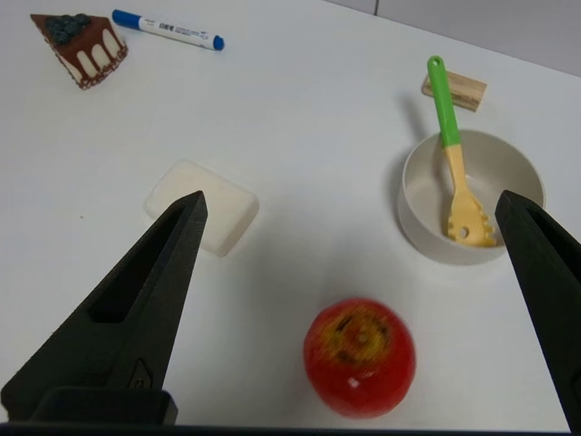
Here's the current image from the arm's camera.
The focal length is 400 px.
The camera is separated from the spoon at <453, 163> by 34.0 cm.
The camera is separated from the red apple at <358, 356> by 24.1 cm.
The camera is separated from the spot at <484, 227> by 34.2 cm.
The camera is separated from the bowl at <428, 230> by 29.9 cm.
